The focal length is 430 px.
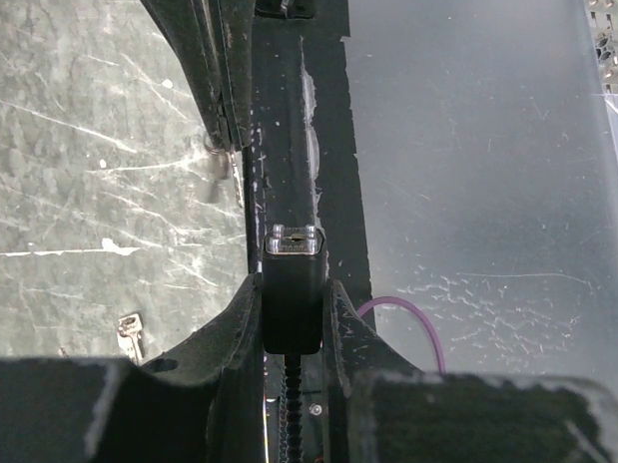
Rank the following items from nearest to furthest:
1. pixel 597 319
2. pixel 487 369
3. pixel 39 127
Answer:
1. pixel 39 127
2. pixel 487 369
3. pixel 597 319

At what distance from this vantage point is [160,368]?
7.4cm

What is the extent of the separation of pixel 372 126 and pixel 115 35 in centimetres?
28.9

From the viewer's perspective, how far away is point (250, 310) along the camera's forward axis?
0.108 metres

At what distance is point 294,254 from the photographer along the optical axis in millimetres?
118

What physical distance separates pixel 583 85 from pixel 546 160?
5.72 inches

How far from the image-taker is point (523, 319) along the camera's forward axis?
19.43 inches

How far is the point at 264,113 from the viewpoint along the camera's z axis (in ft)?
1.537

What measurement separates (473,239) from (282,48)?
31.1 cm

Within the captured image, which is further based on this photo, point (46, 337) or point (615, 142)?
point (615, 142)

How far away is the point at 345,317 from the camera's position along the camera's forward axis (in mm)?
104

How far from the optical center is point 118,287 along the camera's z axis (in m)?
0.401

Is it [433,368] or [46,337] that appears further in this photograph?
[433,368]

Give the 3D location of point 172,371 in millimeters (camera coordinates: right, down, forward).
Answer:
(-23, 23, 71)

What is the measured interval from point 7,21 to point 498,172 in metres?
0.554

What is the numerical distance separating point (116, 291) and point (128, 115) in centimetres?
17.6

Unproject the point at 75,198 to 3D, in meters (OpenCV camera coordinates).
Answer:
(-0.219, -0.031, 0.408)

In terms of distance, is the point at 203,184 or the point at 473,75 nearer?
the point at 203,184

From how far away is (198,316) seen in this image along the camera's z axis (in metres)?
0.413

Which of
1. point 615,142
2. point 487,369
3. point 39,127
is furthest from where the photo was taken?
point 615,142

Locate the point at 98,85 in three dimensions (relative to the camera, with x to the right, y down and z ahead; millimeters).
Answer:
(-210, -146, 434)

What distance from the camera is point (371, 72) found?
50.9cm

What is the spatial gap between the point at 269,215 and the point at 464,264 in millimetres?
230
